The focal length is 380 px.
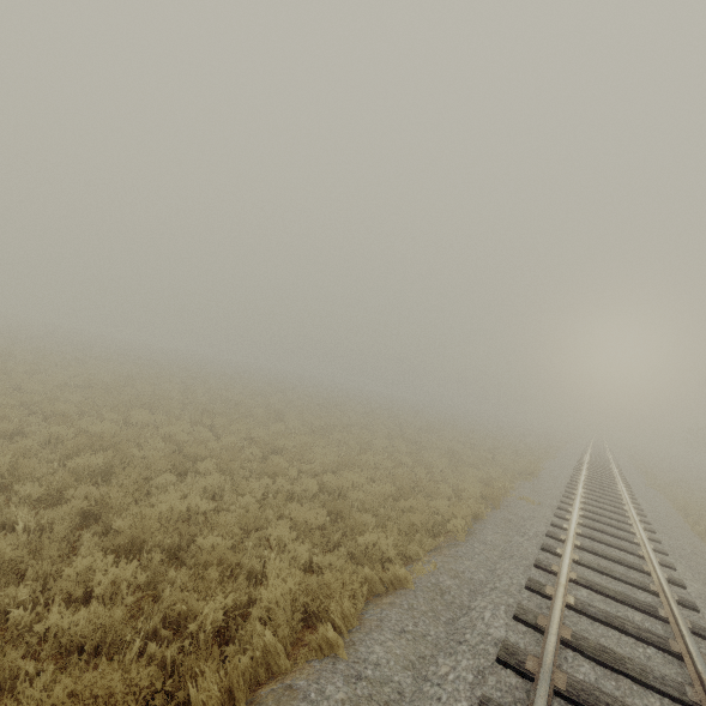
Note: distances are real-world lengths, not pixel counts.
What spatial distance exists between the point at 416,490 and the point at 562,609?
20.5 feet

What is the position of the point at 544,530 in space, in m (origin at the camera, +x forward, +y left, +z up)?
(9.13, -4.61, -4.30)

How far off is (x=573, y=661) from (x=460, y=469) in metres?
10.9

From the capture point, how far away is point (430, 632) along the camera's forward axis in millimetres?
4674

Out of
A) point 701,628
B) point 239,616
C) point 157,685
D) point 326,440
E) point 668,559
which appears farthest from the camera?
point 326,440

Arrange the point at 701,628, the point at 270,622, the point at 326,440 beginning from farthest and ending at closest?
the point at 326,440 → the point at 701,628 → the point at 270,622

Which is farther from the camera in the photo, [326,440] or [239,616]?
[326,440]

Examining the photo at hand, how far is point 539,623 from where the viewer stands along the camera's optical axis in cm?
497

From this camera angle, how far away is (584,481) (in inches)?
685

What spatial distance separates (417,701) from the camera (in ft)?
11.6

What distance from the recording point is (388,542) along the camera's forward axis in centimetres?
681

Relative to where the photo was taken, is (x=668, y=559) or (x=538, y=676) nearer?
(x=538, y=676)

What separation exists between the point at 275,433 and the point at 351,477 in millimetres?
4492

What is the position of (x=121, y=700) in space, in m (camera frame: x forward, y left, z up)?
(3.00, 1.83, -2.76)

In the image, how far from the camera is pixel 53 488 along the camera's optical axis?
6.93 m

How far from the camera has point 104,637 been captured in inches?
158

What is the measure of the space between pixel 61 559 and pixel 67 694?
2.14 meters

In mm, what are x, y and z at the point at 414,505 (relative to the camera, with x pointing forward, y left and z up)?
(9235, -1481, -3728)

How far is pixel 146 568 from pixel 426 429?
21240 millimetres

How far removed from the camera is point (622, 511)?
1303 cm

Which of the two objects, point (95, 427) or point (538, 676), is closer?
point (538, 676)
